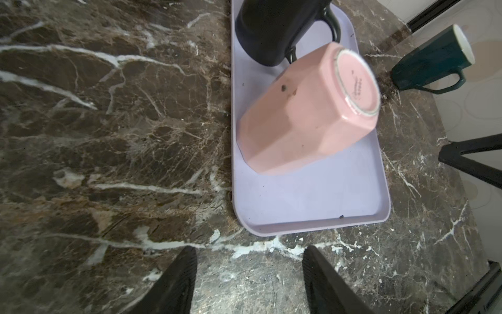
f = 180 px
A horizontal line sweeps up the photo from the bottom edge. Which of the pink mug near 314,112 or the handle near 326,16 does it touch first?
the pink mug
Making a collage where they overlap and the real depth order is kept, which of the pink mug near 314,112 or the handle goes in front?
the pink mug
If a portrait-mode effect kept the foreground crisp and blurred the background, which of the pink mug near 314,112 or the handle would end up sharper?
the pink mug
